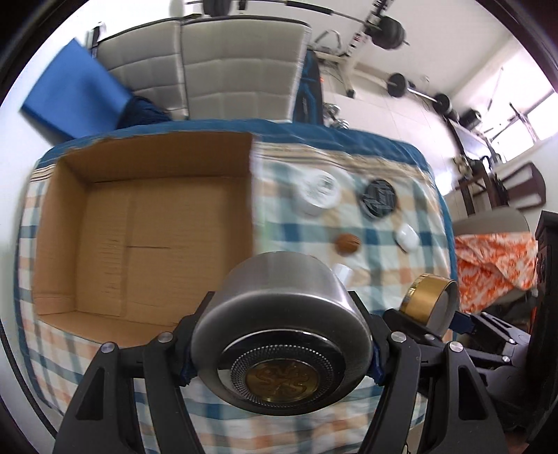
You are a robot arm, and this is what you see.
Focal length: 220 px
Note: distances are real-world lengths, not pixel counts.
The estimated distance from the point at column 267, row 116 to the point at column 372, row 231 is 62.7cm.
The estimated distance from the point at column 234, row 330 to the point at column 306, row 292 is 2.8cm.
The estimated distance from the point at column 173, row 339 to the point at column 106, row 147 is 30.0cm.
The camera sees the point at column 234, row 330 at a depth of 6.8cm.
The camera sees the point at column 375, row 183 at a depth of 35.9cm.
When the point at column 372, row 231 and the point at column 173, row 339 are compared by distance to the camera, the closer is the point at column 173, row 339.
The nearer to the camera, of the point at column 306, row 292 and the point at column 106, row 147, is the point at column 306, row 292.
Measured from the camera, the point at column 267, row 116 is 73.2cm away.
